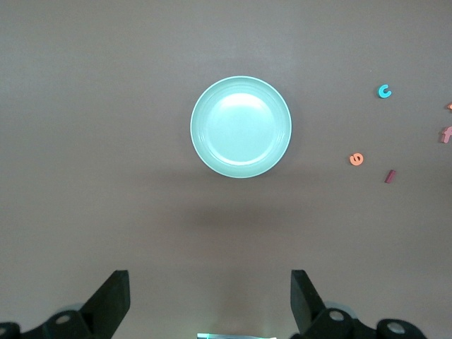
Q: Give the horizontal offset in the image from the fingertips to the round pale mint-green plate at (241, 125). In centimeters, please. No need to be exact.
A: 4 cm to the right
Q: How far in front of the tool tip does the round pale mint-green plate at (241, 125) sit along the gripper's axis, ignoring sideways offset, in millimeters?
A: 401 mm
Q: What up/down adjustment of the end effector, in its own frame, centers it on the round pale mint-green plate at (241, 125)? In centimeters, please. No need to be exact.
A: 12 cm up
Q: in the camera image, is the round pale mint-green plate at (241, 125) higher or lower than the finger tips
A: higher
